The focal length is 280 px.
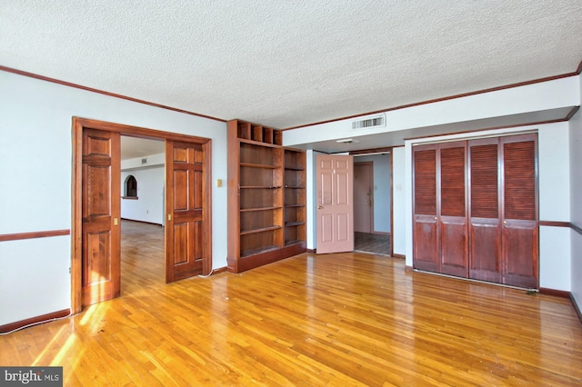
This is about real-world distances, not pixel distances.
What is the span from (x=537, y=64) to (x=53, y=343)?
499cm

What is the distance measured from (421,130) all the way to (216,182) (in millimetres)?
3135

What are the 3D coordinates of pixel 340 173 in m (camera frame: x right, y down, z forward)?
(1.04, -0.43, 5.91)

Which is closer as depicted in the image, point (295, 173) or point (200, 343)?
point (200, 343)

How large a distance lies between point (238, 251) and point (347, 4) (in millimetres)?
3683

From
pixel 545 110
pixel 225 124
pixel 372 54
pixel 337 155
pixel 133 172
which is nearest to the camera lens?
pixel 372 54

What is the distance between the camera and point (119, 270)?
3496mm

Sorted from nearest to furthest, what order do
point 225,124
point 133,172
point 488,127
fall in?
point 488,127
point 225,124
point 133,172

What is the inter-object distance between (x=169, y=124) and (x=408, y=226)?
4004 mm

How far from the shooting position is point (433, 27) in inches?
79.2

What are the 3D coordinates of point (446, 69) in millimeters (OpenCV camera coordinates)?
(1490, -1186, 2691)

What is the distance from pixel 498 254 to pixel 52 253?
17.8ft

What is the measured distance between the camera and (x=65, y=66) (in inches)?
104

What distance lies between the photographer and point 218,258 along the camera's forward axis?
4.51 metres

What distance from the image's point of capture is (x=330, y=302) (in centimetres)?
331

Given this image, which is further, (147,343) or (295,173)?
(295,173)

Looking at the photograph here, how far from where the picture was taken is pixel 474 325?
2725mm

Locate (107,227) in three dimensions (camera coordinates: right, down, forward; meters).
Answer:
(-2.19, 0.41, 3.37)

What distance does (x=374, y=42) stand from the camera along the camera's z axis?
2203mm

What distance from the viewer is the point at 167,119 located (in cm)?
389

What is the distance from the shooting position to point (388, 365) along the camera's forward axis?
210 cm

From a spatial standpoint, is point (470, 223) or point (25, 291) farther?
point (470, 223)

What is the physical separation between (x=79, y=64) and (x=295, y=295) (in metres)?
3.30
